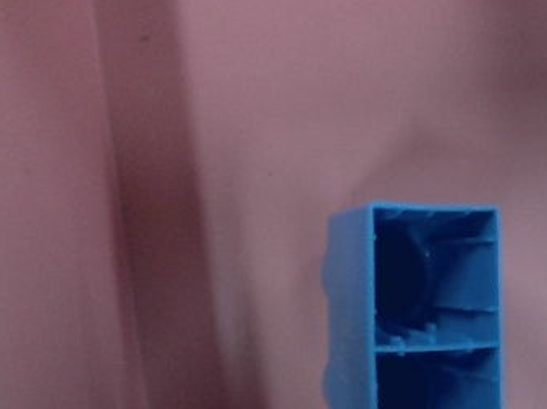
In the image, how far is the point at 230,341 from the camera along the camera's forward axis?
223 millimetres

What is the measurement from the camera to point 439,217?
0.564 ft

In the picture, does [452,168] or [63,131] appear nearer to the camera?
[63,131]

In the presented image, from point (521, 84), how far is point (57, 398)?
15.1cm

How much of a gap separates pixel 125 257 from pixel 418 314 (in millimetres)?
87

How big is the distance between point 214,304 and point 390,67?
8.7 centimetres

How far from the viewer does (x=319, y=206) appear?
0.723 ft

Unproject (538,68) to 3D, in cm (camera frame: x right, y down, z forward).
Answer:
(7.8, -4.0, 21.7)

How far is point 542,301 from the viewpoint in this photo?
21.8 centimetres

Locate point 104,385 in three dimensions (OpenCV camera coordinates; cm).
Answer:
(-4.5, 4.9, 20.7)

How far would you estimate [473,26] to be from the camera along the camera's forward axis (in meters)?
0.217

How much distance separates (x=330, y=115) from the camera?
0.722ft

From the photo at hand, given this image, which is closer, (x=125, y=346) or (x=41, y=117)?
(x=41, y=117)

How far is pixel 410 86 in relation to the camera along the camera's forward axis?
0.717 ft

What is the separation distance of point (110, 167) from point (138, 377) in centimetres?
6.1

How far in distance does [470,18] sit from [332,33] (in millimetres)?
40

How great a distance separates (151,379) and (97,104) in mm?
80

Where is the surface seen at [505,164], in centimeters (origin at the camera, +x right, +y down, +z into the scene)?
(6.9, -1.2, 21.7)

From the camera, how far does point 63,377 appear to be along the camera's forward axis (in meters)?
0.181

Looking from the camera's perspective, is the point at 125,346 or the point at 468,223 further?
the point at 125,346

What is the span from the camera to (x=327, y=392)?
21.2 centimetres
